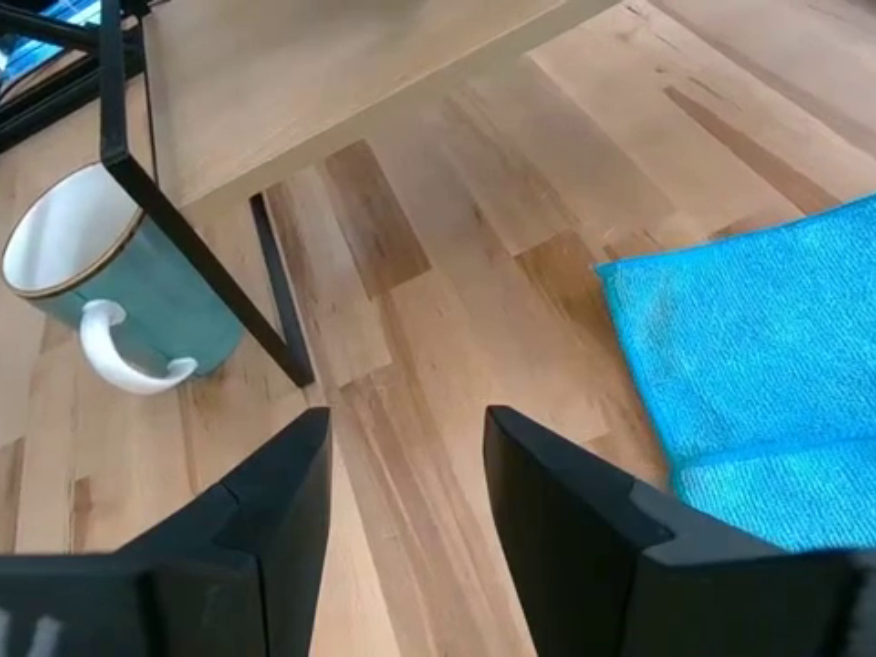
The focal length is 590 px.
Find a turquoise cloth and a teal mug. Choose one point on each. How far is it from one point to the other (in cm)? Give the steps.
Turquoise cloth: pixel (772, 320), depth ≈ 26.9 cm
Teal mug: pixel (106, 265), depth ≈ 29.2 cm
Offset across the image ≈ 31.6 cm
Depth offset = 29.2 - 26.9 = 2.3 cm
Total distance = sqrt(offset across the image^2 + depth offset^2) = sqrt(31.6^2 + 2.3^2) = 31.7 cm
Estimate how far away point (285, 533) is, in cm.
6.5
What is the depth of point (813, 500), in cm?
22.7
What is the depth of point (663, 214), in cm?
32.5
